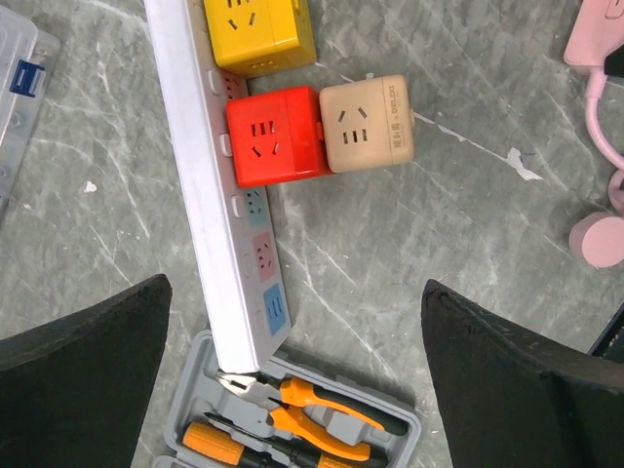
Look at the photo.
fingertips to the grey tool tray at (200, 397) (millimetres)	278
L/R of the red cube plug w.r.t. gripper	left
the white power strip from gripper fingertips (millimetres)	141
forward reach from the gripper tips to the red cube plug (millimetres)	150
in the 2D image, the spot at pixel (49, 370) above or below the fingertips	below
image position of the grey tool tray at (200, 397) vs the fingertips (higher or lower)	lower
